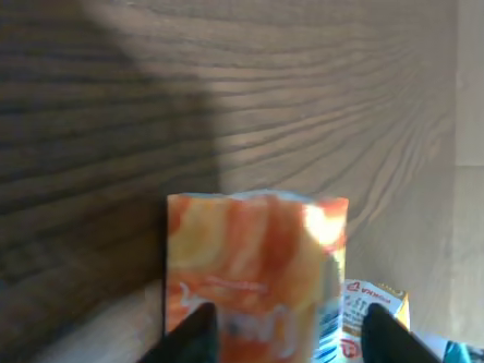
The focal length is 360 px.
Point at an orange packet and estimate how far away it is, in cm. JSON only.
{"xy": [256, 246], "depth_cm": 8.8}
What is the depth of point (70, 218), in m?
0.085
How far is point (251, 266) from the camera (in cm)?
8.9
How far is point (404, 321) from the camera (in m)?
0.154
